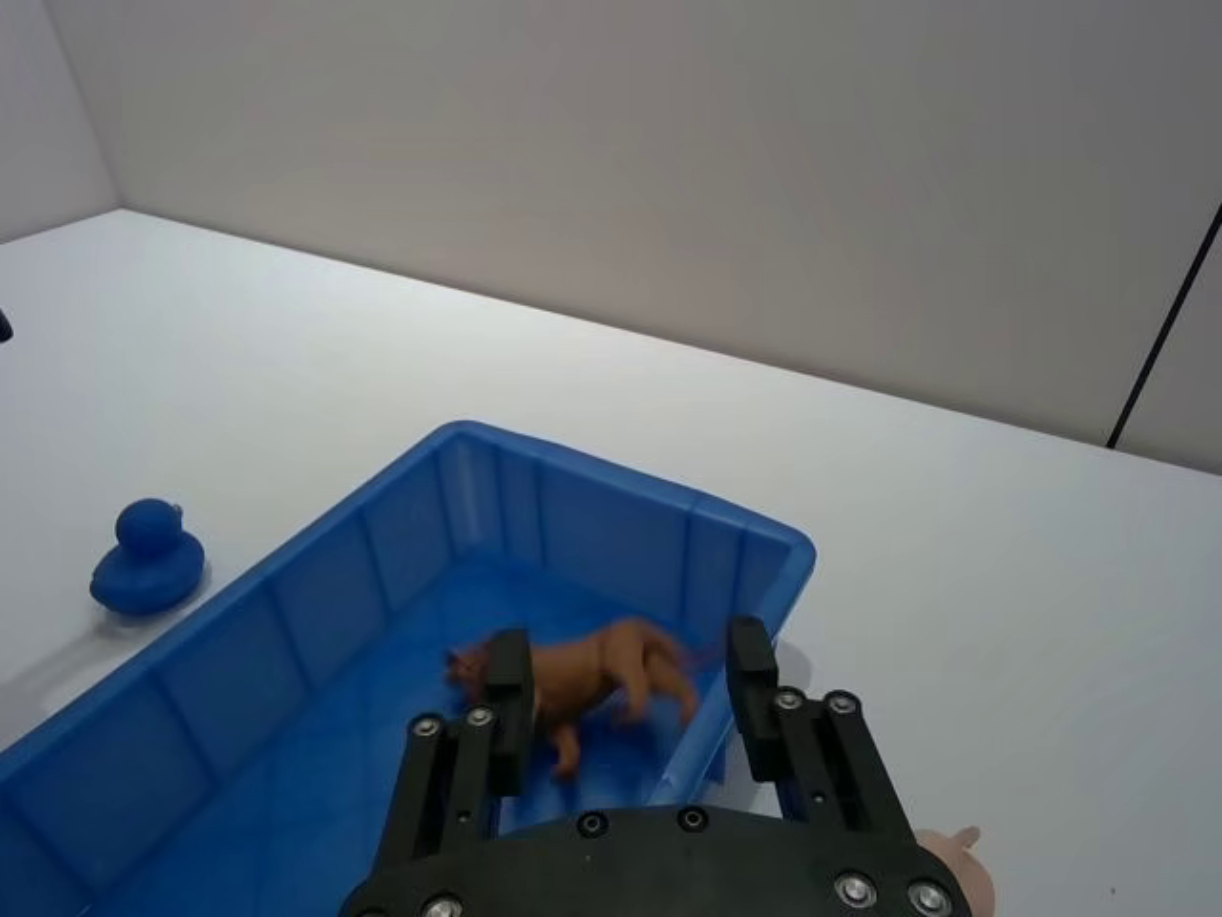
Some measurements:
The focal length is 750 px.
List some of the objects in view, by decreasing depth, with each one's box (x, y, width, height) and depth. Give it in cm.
- blue rubber duck: [90, 499, 114, 118], 34.9 cm
- blue plastic bin: [0, 422, 815, 495], 28.2 cm
- brown toy animal: [447, 619, 252, 159], 27.9 cm

